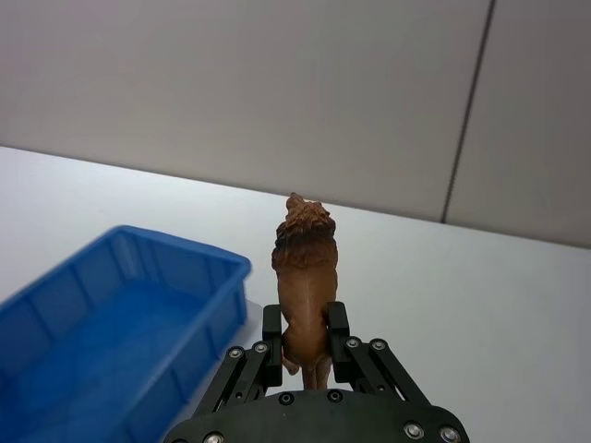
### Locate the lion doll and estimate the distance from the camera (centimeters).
(304, 259), 16.9 cm

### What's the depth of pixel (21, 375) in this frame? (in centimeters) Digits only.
32.8

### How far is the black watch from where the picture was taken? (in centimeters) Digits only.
no black watch visible

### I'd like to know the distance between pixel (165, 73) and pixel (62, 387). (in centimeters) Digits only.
45.5

